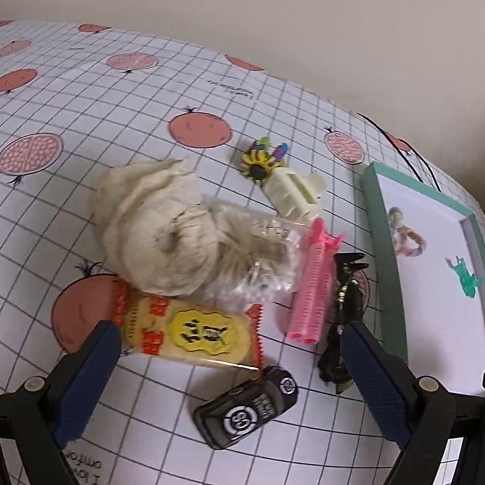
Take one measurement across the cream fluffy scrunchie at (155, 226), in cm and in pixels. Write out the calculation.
Actual span ~ 7.6 cm
Edges: (102, 244), (210, 215)
Span in the image = sqrt((210 - 102)**2 + (244 - 215)**2) = 112 px
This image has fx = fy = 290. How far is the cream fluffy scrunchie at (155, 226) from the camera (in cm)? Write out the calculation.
Distance from the camera = focal length * actual span / span in the image = 290 * 7.6 / 112 = 19.7 cm
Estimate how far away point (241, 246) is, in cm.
19.6
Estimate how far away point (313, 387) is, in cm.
18.8
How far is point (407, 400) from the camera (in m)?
0.062
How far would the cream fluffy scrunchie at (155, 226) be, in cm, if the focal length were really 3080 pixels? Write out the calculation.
Distance from the camera = focal length * actual span / span in the image = 3080 * 7.6 / 112 = 209.0 cm
